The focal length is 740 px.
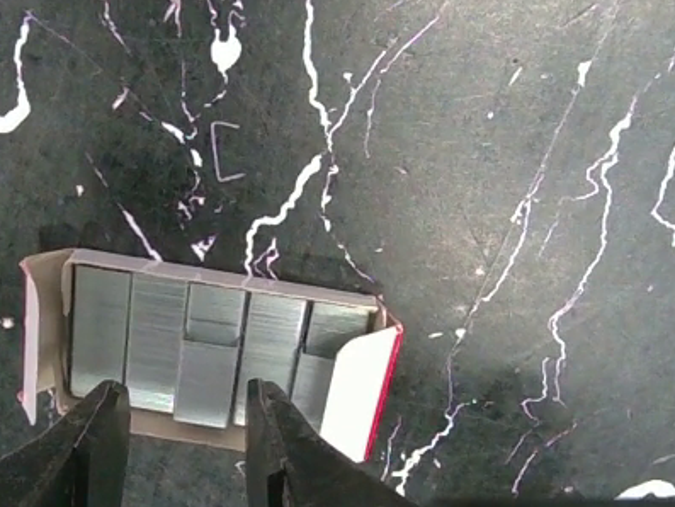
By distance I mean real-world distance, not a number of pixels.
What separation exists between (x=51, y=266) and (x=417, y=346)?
0.276 ft

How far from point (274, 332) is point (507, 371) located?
55mm

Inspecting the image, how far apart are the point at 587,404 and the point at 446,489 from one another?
0.040 meters

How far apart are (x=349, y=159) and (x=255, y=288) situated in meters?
0.034

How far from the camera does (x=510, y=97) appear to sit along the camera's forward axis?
0.505ft

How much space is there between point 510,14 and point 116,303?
0.098m

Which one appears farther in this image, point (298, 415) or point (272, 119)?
point (272, 119)

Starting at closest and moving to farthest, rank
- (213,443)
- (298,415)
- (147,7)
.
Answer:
(298,415)
(147,7)
(213,443)

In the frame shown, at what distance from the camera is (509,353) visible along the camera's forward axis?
175 millimetres

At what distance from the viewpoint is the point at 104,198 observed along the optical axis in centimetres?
15.6

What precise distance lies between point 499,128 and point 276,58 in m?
0.046

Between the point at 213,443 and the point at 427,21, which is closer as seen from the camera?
the point at 427,21

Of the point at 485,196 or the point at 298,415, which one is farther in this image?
the point at 485,196

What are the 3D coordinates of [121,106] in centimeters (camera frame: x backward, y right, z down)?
(-15.0, -4.5, -3.0)

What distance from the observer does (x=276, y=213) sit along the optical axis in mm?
160

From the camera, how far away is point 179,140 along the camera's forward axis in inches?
6.02

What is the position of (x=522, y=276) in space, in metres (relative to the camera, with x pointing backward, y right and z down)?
(-0.168, 0.039, 0.005)

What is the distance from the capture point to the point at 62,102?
14.9cm

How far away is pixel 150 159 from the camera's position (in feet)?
0.505

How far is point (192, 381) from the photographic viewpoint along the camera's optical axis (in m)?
0.166

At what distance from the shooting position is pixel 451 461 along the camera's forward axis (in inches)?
7.29

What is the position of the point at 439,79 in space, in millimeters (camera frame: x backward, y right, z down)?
(-152, 19, -34)

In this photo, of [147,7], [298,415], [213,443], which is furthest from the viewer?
[213,443]
